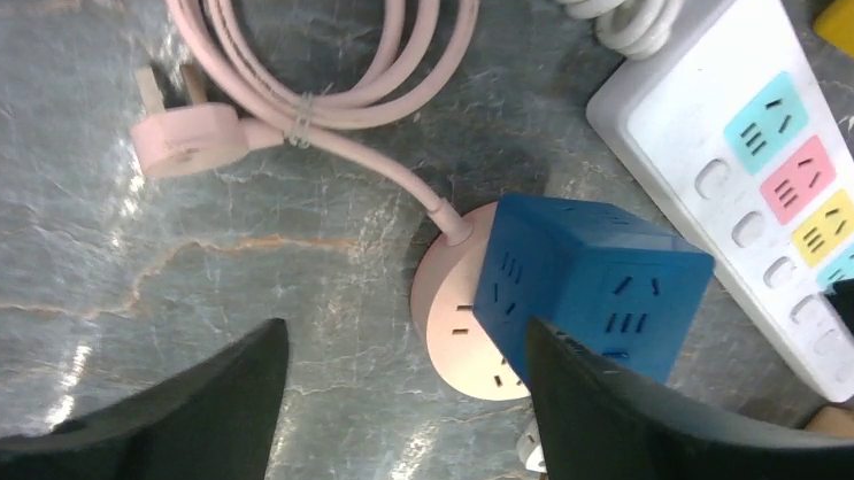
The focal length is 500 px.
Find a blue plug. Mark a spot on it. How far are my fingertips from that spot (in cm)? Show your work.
Where the fingertips would meet: pixel (404, 330), depth ≈ 14.9 cm
Blue plug: pixel (587, 269), depth ≈ 15.7 cm
Forward = object depth − fingertip depth = 15.7 − 14.9 = 0.8 cm
Right of the fingertips ≈ 5.8 cm
Down from the fingertips ≈ -1.8 cm
Total distance = √(forward² + right² + down²) = √(0.8² + 5.8² + (-1.8)²) = 6.1 cm
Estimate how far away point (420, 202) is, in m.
0.228
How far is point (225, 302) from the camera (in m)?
0.227
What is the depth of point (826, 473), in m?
0.045
